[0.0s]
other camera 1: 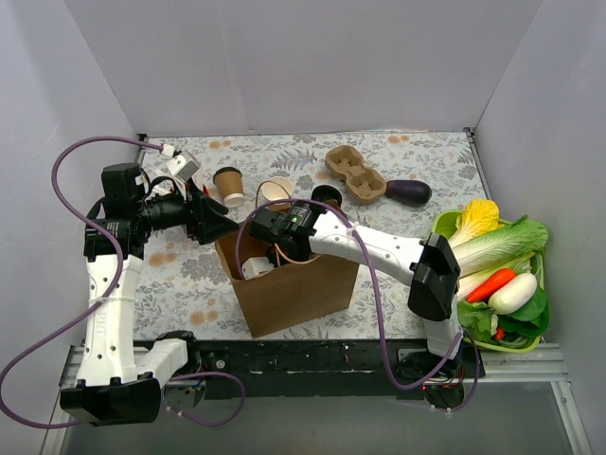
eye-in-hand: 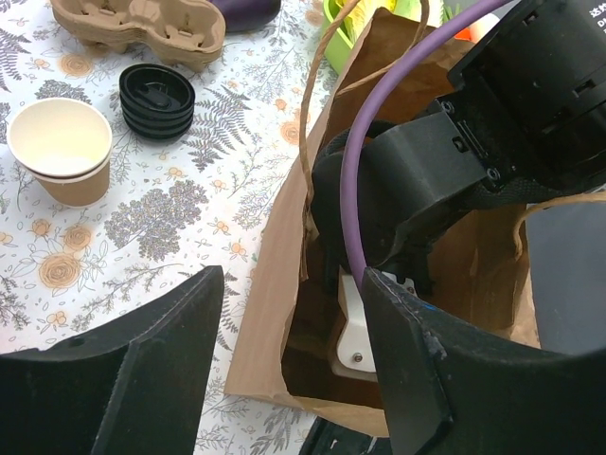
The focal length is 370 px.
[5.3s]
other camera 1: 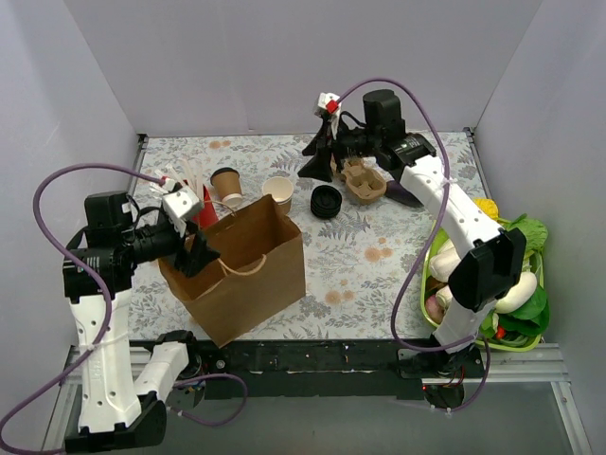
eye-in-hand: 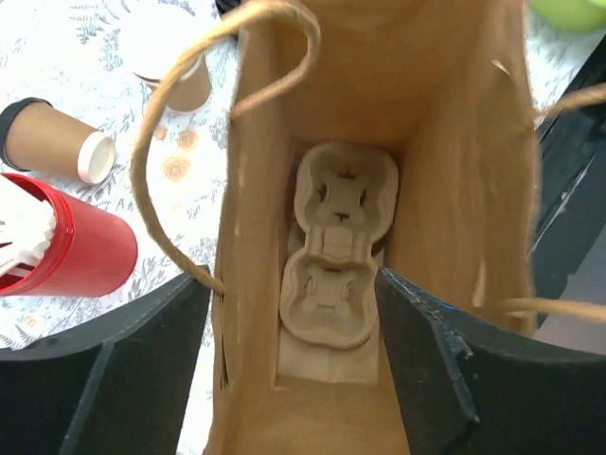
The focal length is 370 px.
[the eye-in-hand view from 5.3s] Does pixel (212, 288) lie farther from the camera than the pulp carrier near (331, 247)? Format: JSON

{"result": false}

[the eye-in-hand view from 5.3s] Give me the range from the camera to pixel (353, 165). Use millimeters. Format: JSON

{"result_mm": 397}

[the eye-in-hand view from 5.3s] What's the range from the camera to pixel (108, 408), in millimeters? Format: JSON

{"result_mm": 72}

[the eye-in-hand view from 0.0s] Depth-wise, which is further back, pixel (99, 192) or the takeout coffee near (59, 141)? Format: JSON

{"result": "pixel (99, 192)"}

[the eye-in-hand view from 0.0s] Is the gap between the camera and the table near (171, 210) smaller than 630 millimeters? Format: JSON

{"result": true}

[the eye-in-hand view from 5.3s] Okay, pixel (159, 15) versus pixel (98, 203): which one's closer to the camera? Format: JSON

{"result": "pixel (159, 15)"}

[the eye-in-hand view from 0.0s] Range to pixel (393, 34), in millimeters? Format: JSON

{"result_mm": 268}

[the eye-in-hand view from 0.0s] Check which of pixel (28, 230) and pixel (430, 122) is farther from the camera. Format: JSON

{"result": "pixel (28, 230)"}

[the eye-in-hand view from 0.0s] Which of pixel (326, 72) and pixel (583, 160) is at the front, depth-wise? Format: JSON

{"result": "pixel (583, 160)"}

